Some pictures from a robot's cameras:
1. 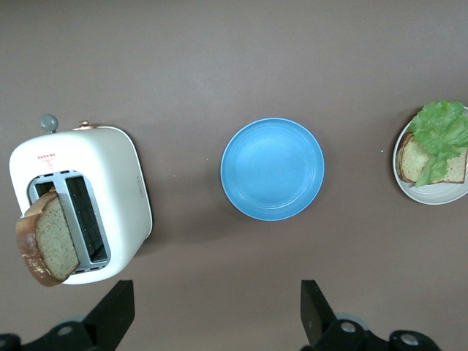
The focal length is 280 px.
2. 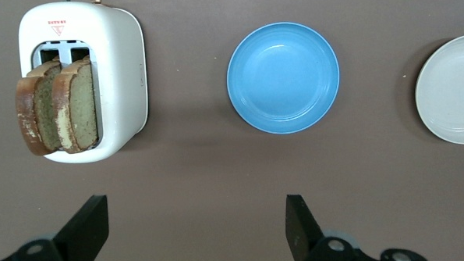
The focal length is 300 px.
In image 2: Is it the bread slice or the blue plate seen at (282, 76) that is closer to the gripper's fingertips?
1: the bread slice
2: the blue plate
1
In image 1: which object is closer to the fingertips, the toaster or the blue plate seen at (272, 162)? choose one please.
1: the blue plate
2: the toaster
2
